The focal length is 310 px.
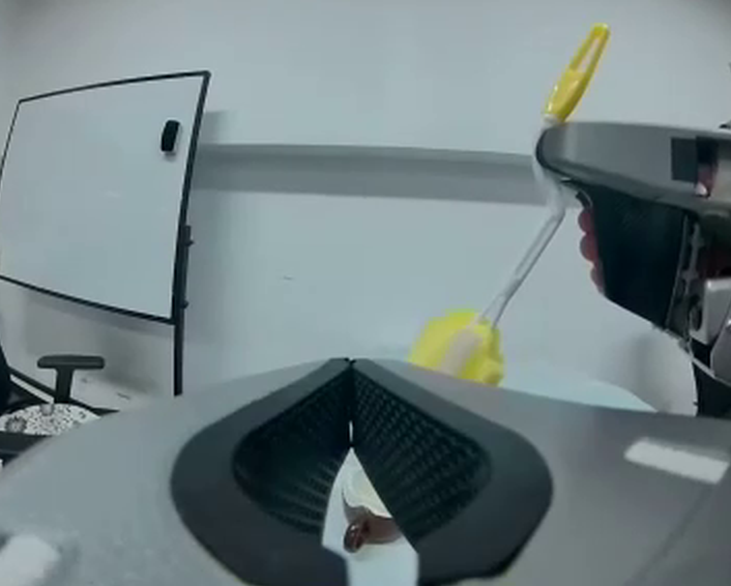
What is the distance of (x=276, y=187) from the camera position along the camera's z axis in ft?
4.150

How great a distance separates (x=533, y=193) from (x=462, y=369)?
1374mm

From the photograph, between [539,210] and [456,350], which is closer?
[456,350]

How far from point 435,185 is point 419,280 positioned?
41.0cm

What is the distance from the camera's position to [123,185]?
95.3 centimetres

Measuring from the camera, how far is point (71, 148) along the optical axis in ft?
3.072

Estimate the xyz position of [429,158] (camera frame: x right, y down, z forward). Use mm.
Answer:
(279, -556, 1215)

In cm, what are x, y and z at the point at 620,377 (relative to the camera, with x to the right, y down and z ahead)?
(120.0, 47.2, 131.5)

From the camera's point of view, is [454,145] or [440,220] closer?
[454,145]

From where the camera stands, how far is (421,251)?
1.282m

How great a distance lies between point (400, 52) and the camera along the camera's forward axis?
1.031 meters

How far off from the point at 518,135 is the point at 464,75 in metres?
0.336

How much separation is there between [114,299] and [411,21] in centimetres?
168.0

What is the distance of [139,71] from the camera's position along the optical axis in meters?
1.048

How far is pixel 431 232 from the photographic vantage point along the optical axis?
4.178ft

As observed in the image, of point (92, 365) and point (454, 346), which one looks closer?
point (454, 346)

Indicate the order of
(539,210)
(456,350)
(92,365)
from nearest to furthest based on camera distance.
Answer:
(456,350) → (92,365) → (539,210)

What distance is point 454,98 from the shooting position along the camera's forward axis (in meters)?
1.054

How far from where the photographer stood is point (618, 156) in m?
0.108

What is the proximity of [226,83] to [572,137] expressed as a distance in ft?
4.643

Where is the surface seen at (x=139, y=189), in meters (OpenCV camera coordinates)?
(-0.844, -0.342, 0.955)

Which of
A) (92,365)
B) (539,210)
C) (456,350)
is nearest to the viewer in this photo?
(456,350)

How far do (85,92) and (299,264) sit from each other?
128.7cm
